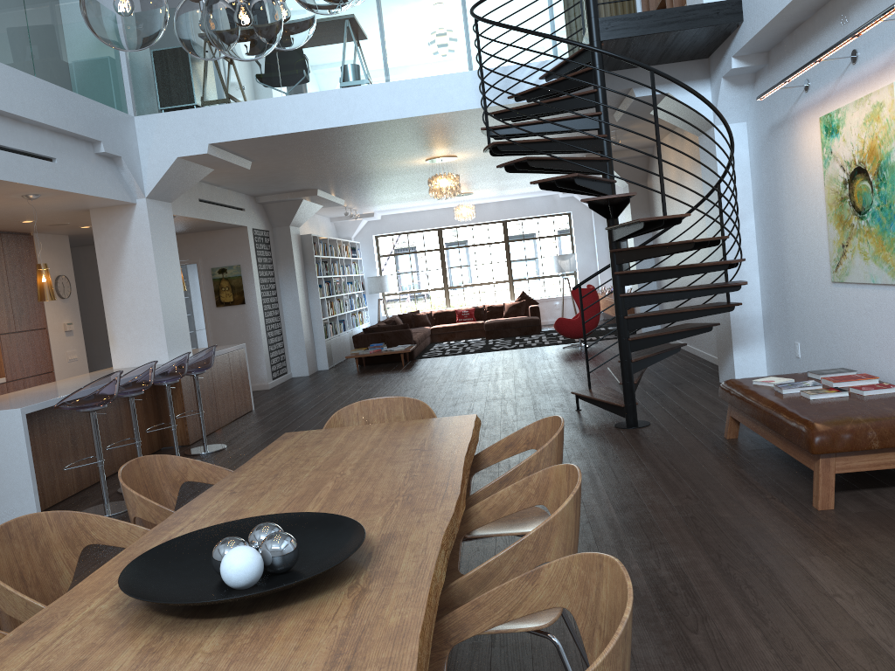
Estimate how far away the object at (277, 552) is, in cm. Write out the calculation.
Edge pixels: (279, 531), (279, 573)
Real size ≈ 10.3 cm
Apparent size = 573 - 531 = 42 px
Focal length ≈ 780 px
Distance from the camera = focal length × real size / apparent size = 780 × 10.3 / 42 = 191.3 cm
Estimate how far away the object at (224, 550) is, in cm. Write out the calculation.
Edge pixels: (214, 568), (244, 539)
Real size ≈ 10.4 cm
Apparent size = √((244 - 214)² + (568 - 539)²) = 42 px
Distance from the camera = focal length × real size / apparent size = 780 × 10.4 / 42 = 193.1 cm
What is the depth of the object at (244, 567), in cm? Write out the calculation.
Edge pixels: (242, 545), (242, 589)
Real size ≈ 10.4 cm
Apparent size = 589 - 545 = 44 px
Distance from the camera = focal length × real size / apparent size = 780 × 10.4 / 44 = 184.4 cm
